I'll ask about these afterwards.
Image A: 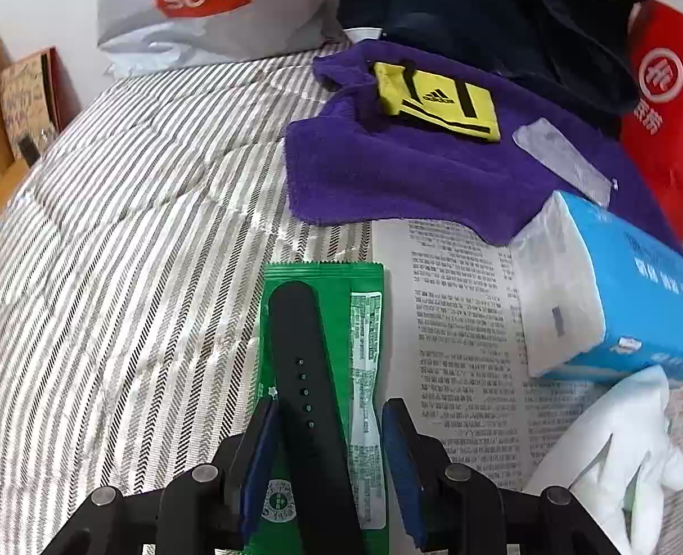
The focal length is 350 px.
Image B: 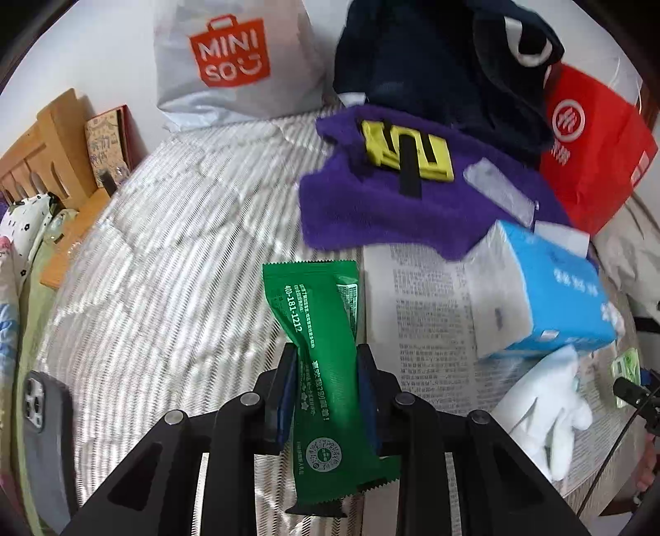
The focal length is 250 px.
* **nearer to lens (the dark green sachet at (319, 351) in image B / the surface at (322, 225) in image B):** The dark green sachet at (319, 351) in image B.
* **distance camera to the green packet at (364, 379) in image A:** 0.129 meters.
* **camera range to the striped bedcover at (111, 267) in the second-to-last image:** 0.152 meters.
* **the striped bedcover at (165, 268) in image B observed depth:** 0.162 meters.
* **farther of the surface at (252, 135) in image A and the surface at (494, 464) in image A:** The surface at (252, 135) in image A.
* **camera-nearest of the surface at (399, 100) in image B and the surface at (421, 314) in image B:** The surface at (421, 314) in image B.
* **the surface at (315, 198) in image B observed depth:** 0.170 meters.
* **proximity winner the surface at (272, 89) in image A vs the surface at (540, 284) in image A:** The surface at (540, 284) in image A.
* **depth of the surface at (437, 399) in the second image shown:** 0.133 meters.
